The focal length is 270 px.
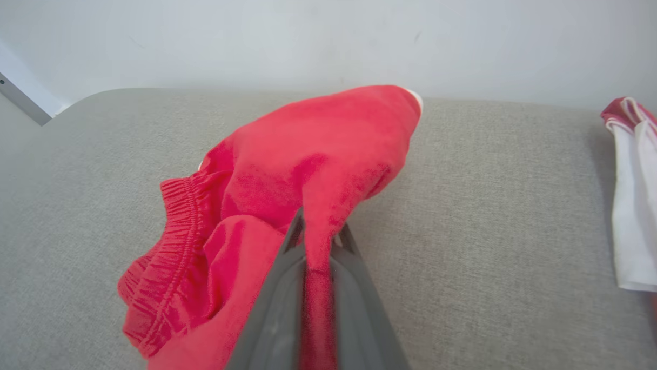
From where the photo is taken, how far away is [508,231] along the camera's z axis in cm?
15.1

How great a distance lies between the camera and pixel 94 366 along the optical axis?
0.128 meters

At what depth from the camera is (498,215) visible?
157 mm

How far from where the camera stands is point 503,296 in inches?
5.15

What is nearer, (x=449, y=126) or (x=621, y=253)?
(x=621, y=253)

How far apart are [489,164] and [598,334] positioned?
0.353 feet

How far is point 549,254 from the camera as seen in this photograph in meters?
0.141

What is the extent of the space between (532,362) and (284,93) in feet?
0.856

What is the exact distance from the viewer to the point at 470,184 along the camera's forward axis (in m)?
0.173

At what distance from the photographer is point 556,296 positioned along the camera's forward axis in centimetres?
12.9

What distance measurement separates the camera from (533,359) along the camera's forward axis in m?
0.115

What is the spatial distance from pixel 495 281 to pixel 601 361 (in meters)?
0.053

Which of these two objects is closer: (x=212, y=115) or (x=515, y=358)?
(x=515, y=358)

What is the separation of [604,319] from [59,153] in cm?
40.3

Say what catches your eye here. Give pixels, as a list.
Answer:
- garment (307, 175)

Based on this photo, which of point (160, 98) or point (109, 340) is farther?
point (160, 98)

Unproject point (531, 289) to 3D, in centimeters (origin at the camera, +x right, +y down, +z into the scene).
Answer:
(10.3, 5.3, 13.2)

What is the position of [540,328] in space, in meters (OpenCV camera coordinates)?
(0.100, 0.068, 0.121)
